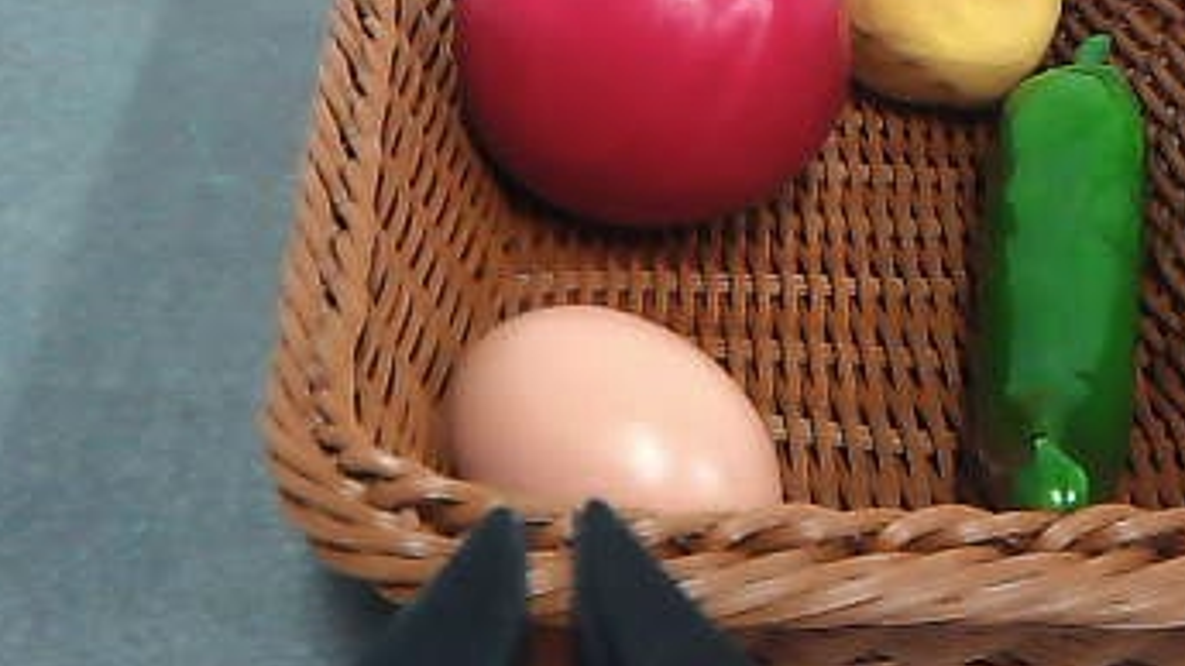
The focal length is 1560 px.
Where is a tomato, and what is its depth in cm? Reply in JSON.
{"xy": [650, 39], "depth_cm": 30.2}
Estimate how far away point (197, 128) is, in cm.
38.6
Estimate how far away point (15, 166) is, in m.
0.368
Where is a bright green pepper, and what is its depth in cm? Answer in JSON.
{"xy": [1063, 200], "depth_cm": 30.6}
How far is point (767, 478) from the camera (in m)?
0.240
